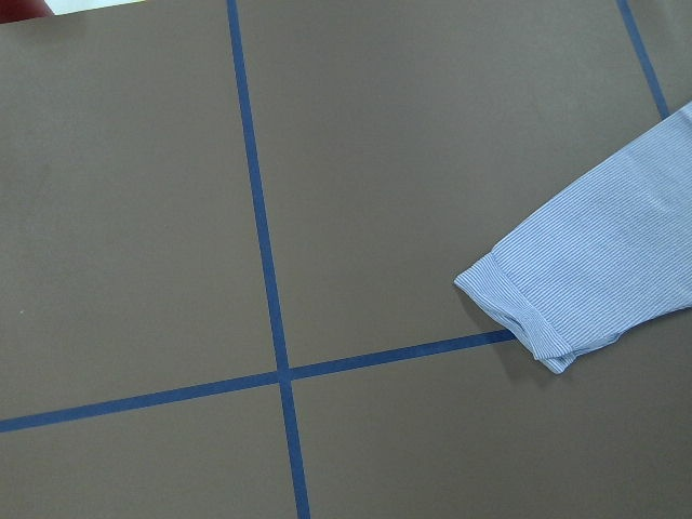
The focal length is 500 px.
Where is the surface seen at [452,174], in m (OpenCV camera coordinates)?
(0.099, -0.082, 0.468)

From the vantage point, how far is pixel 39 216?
45.7cm

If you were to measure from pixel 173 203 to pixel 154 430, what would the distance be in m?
0.198

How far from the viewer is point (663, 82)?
0.493 meters

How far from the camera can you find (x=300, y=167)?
0.470m

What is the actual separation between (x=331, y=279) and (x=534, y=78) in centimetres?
28.3

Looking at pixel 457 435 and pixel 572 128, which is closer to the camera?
pixel 457 435

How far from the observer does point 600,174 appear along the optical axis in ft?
1.530

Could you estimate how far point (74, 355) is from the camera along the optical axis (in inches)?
16.84

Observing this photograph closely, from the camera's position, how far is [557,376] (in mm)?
424

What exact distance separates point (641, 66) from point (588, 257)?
213mm

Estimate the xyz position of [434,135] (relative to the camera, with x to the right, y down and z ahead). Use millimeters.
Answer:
(83, -121, 478)

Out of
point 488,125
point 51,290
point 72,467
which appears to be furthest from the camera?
point 488,125

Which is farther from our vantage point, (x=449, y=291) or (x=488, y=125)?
(x=488, y=125)

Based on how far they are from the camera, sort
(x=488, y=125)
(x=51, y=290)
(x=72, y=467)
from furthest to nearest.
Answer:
(x=488, y=125), (x=51, y=290), (x=72, y=467)

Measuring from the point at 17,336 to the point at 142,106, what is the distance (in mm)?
237

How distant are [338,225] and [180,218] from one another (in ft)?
0.474

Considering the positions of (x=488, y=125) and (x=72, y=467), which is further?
(x=488, y=125)

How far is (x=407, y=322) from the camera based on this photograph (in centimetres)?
43.5

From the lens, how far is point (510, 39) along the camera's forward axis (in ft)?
1.653

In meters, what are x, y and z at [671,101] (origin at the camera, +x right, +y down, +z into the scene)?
(0.318, -0.158, 0.489)

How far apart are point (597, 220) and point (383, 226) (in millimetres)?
194

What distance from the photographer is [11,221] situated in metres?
0.456
